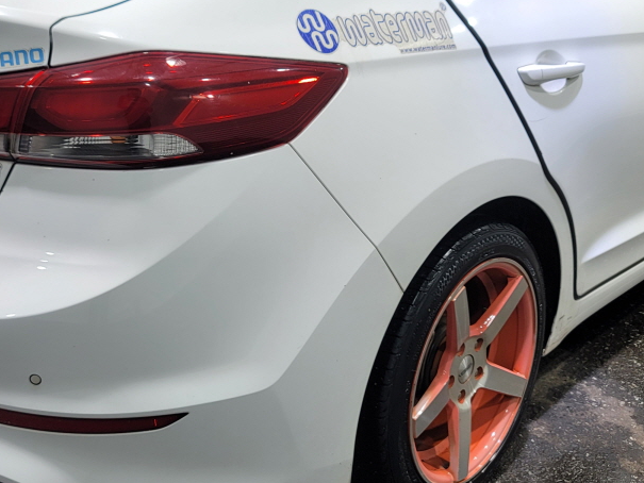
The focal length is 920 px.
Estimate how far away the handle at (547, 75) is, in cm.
180.1
